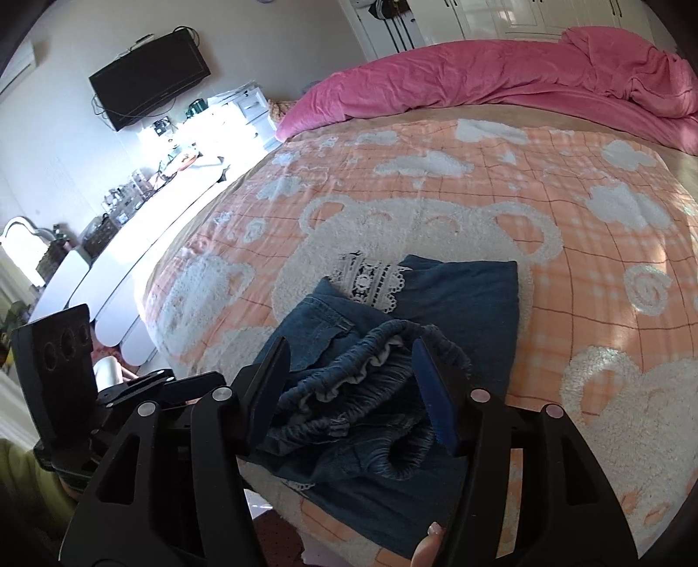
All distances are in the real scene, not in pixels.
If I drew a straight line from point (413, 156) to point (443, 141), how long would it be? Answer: 7.2 centimetres
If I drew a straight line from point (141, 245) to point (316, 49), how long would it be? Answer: 246.8 centimetres
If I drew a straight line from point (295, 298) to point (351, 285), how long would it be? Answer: 9.6 centimetres
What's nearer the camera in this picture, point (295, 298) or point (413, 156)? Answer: Point (295, 298)
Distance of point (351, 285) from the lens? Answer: 23.6 centimetres
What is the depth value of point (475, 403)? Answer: 6.8 centimetres
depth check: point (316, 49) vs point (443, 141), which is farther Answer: Point (316, 49)
